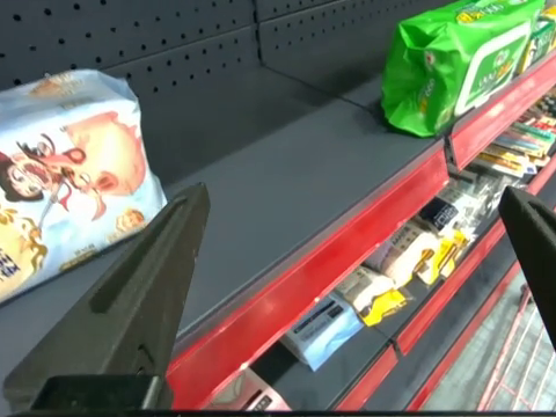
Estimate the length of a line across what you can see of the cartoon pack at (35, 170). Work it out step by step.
Real size ≈ 12.6 cm
Endpoints: (11, 89), (65, 269)
Apparent size = √((65 - 11)² + (269 - 89)²) = 188 px
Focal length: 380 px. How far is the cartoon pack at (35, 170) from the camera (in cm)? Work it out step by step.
Depth = focal length × real size / apparent size = 380 × 12.6 / 188 = 25.5 cm
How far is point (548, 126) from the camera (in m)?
1.156
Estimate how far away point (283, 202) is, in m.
0.326
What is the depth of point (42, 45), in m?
0.369
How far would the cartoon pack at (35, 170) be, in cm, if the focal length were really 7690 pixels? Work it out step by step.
Depth = focal length × real size / apparent size = 7690 × 12.6 / 188 = 515.4 cm
